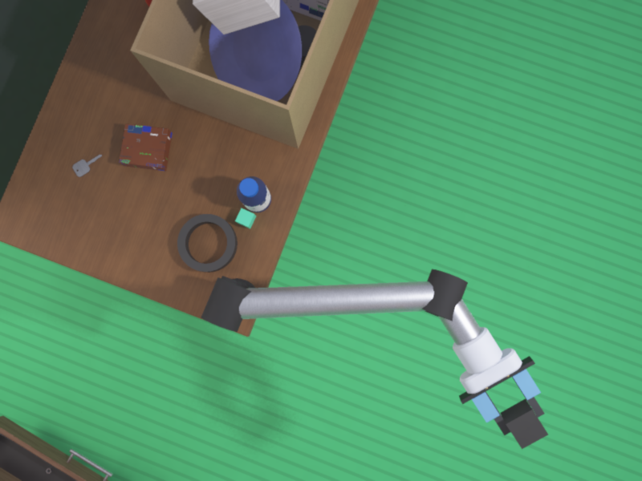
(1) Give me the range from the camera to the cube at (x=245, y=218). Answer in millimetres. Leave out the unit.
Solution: 1052
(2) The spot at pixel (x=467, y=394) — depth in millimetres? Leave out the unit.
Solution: 838
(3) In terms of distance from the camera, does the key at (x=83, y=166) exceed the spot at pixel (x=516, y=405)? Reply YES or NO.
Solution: YES
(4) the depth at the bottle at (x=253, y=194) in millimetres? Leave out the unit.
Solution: 973
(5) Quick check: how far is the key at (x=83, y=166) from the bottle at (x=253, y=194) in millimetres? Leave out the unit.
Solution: 359
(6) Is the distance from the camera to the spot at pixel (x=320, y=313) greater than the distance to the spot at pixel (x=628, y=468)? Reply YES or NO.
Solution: NO
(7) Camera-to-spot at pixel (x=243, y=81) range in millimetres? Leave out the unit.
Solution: 1092
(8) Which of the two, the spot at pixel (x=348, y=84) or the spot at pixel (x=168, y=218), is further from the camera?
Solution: spot at pixel (x=348, y=84)
